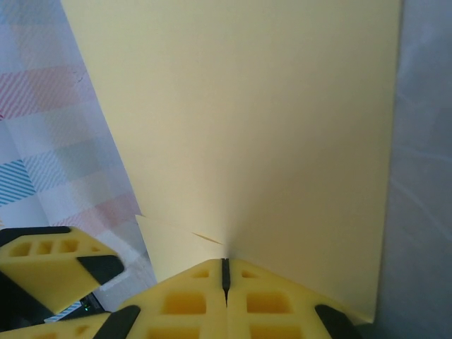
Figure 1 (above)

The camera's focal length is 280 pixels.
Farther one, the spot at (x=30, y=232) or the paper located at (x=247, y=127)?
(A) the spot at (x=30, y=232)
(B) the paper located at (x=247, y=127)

A

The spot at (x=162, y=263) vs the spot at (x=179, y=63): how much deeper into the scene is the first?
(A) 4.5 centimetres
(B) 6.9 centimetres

B

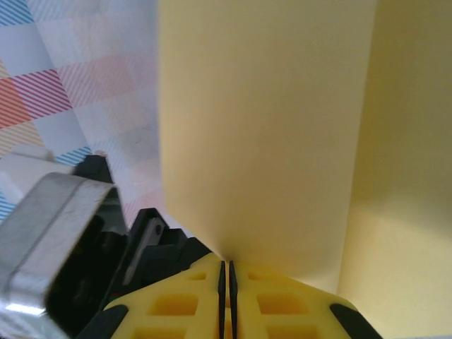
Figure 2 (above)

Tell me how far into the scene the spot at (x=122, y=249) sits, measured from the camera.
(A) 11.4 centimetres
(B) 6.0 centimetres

A

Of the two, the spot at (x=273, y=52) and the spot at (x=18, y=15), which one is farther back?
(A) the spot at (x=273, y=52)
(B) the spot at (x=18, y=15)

B

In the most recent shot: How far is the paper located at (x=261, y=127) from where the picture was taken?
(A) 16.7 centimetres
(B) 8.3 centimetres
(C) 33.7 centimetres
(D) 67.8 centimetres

B

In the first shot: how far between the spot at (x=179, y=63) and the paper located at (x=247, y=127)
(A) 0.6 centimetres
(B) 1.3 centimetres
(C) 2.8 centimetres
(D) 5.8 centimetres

C

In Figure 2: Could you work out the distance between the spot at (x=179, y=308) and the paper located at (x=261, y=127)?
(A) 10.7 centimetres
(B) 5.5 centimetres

B

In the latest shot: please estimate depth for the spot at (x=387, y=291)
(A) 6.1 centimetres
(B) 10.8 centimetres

B

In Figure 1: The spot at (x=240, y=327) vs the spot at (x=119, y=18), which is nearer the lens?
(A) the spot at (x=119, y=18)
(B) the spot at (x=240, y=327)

B

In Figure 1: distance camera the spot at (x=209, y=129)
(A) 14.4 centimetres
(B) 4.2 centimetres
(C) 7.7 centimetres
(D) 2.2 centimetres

C

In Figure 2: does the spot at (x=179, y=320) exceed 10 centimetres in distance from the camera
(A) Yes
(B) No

B

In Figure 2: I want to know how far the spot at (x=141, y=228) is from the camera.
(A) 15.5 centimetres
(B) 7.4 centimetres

A

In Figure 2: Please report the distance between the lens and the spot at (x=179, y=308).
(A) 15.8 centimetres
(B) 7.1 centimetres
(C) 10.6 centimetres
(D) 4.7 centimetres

B

